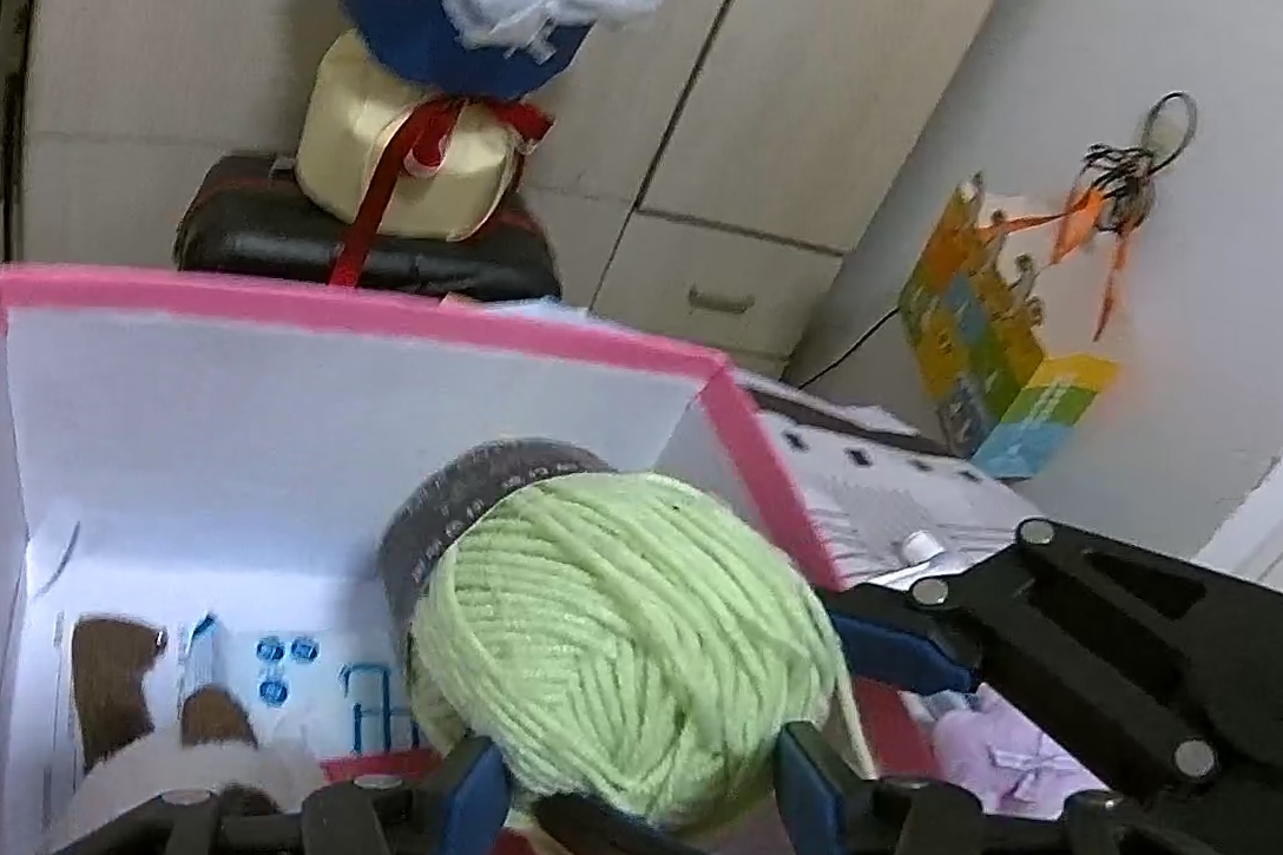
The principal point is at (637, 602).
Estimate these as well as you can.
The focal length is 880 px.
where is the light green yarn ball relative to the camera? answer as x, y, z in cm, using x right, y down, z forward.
(-0.4, 1.5, 14.9)
